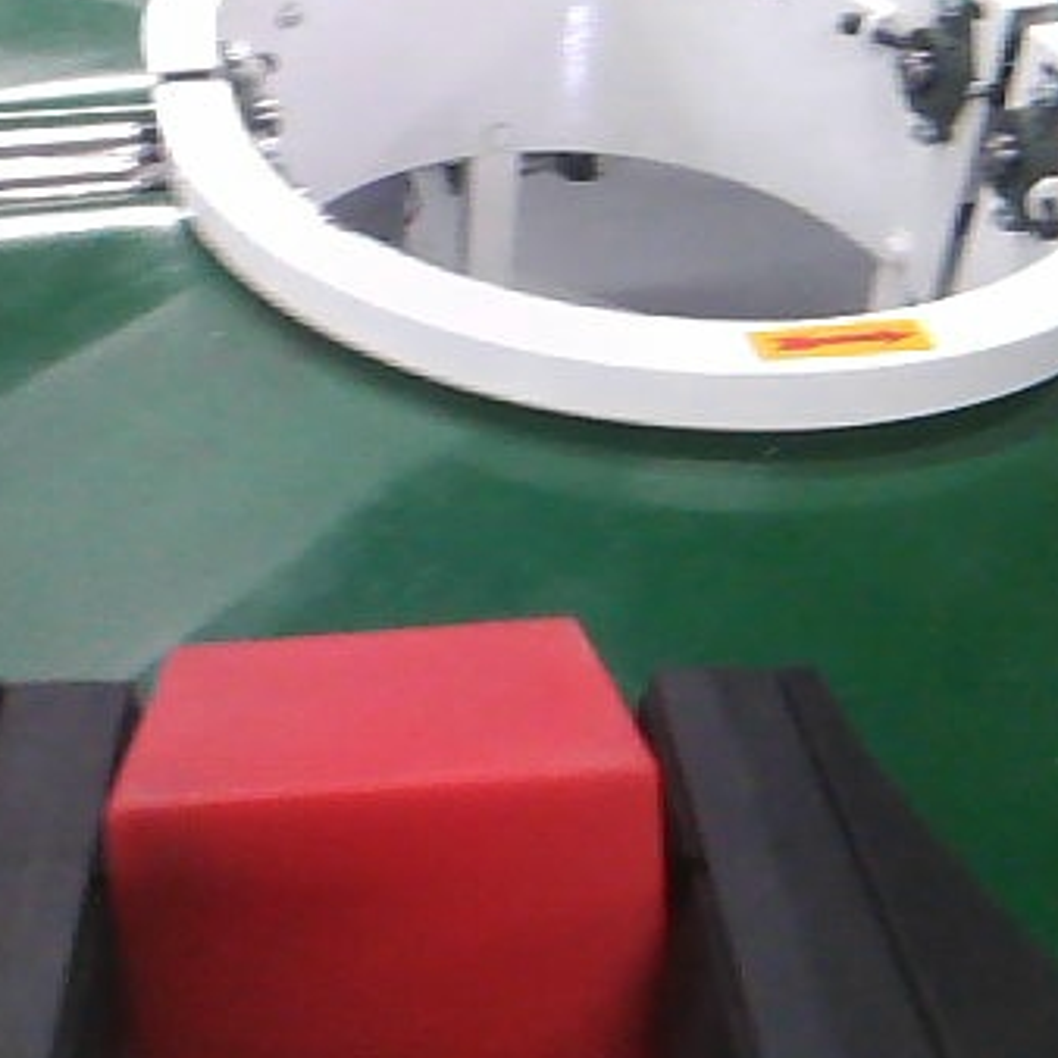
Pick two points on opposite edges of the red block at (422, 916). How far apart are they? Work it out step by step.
Real size ≈ 3.6 cm
Edges: (118, 922), (669, 912)
Size in the image = sqrt((669 - 118)^2 + (922 - 912)^2) = 551 px
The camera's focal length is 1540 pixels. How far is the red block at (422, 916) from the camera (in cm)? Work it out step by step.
Depth = focal length * real size / size in the image = 1540 * 3.6 / 551 = 10.1 cm
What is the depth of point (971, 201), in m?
1.019
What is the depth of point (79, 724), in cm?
11.0
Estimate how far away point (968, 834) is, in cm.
52.6
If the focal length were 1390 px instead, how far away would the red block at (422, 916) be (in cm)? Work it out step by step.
Depth = focal length * real size / size in the image = 1390 * 3.6 / 551 = 9.1 cm
